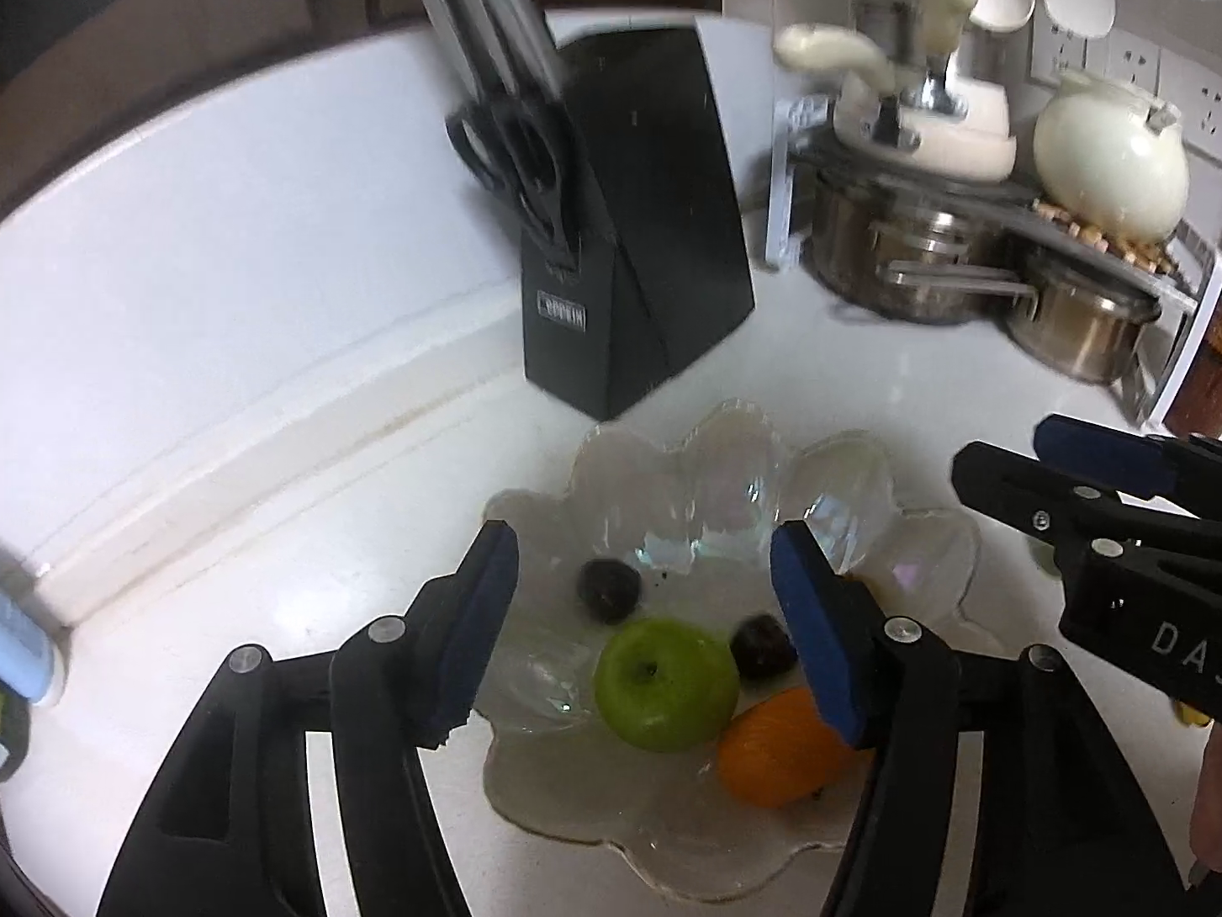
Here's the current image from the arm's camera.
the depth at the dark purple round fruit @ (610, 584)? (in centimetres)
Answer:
20.1 cm.
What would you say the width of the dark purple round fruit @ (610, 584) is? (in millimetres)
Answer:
26 mm.
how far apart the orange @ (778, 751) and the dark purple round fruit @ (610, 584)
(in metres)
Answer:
0.098 m.
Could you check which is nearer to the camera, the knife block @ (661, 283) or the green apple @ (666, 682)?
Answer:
The green apple.
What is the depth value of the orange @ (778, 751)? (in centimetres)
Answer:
12.7 cm.
